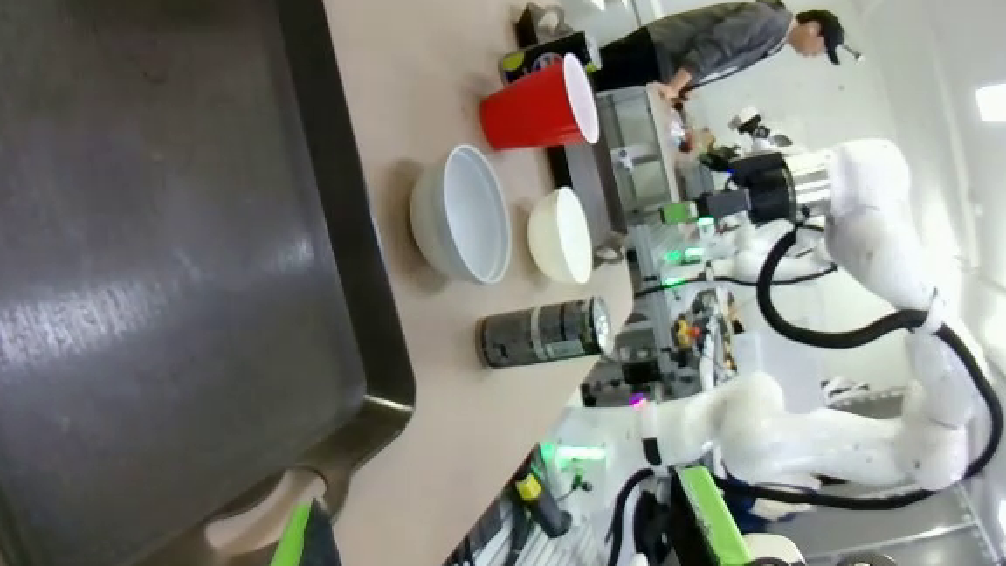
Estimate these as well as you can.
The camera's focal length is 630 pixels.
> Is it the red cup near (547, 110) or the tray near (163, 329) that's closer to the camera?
tray
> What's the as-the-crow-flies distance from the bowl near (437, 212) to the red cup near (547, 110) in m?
0.188
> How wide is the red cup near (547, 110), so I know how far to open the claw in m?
0.073
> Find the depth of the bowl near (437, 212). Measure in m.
0.457
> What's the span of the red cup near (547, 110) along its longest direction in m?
0.113
